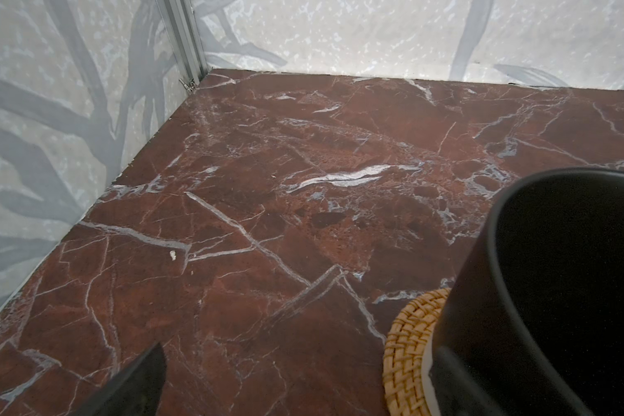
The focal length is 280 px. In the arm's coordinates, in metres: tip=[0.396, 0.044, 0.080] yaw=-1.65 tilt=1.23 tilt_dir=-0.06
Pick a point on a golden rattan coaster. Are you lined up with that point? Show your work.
Golden rattan coaster: at (409, 370)
Spot straight below the gripper: (303, 410)
Offset right in the picture: about 0.055 m
Offset up in the picture: about 0.013 m
Picture right, in the arm's axes = (cos(yaw), sin(yaw)) = (cos(-1.65), sin(-1.65)) = (-0.079, -0.997)
Picture up, in the arm's axes = (-sin(yaw), cos(yaw)) = (0.997, -0.079)
Move = offset right * picture right + offset up * picture up = 0.055 * (-0.079, -0.997) + 0.013 * (0.997, -0.079) = (0.009, -0.056) m
Target = tip + move = (0.396, 0.044) + (0.009, -0.056) = (0.405, -0.012) m
Distance to move = sqrt(0.009^2 + (-0.056)^2) = 0.057 m
Lined up (within 0.02 m)? 0.057 >= 0.02, so no
